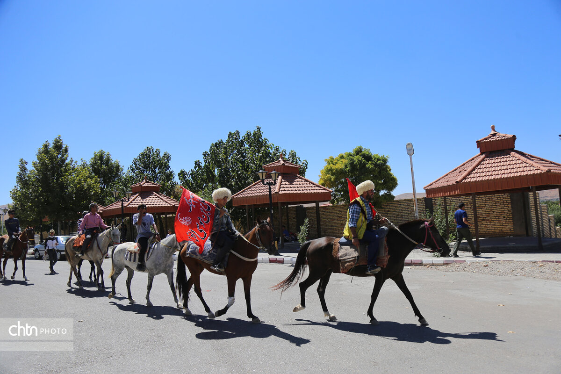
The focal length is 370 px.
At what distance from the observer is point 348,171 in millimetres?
31438

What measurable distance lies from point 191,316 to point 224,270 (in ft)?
4.17

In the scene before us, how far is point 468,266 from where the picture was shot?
39.9 ft

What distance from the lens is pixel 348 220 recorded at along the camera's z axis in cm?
630

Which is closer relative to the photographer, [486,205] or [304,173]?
[486,205]

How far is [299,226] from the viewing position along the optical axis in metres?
27.3

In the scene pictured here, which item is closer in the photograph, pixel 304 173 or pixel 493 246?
pixel 493 246

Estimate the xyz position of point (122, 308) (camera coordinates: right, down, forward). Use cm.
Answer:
(-329, 253, 778)

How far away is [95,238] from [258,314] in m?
6.35

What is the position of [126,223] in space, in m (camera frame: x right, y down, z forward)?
(-15.11, 3.61, 36.75)

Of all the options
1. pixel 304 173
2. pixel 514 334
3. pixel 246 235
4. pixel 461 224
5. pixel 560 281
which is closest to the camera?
pixel 514 334

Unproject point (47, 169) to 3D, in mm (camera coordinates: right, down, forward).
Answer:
(-20278, -1525, 32500)

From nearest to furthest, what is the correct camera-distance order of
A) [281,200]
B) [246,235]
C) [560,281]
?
[246,235]
[560,281]
[281,200]

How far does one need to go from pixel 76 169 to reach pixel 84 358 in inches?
1344

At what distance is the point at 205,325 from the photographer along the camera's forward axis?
632 centimetres

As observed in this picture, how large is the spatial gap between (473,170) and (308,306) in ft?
39.5

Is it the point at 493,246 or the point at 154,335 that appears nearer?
the point at 154,335

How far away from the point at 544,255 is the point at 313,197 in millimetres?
10884

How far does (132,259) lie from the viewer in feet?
27.1

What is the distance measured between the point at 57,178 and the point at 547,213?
3895 cm

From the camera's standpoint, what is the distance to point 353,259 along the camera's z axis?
628 centimetres

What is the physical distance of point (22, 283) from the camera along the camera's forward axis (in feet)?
39.4

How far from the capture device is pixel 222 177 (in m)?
32.7
